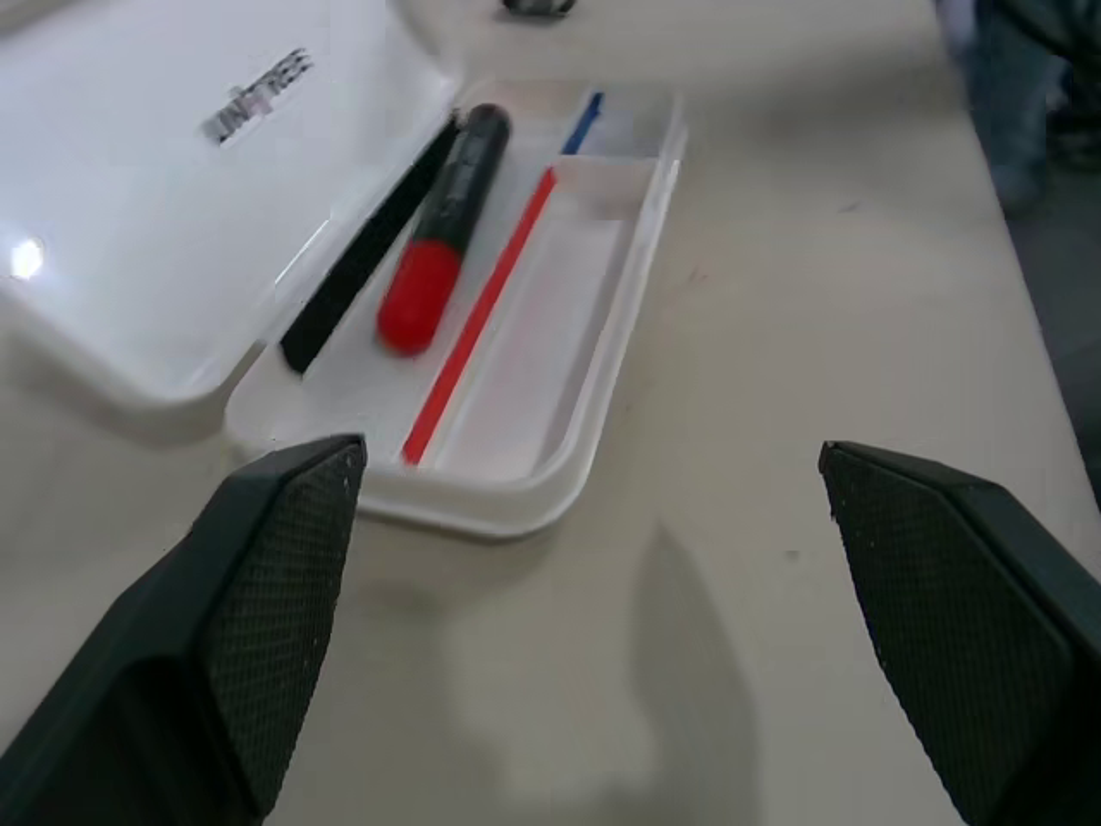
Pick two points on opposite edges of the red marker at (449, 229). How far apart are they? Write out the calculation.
Physical size ≈ 1.5 cm
Edges: (421, 218), (471, 239)
Size in pixels = √((471 - 421)² + (239 - 218)²) = 54 px
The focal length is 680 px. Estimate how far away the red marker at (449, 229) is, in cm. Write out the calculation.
Distance from the camera = focal length × physical size / size in pixels = 680 × 1.5 / 54 = 18.9 cm
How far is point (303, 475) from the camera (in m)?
0.080
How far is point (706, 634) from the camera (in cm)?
13.2
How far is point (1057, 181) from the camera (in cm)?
22.0
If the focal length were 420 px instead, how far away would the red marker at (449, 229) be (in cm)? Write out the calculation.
Distance from the camera = focal length × physical size / size in pixels = 420 × 1.5 / 54 = 11.7 cm
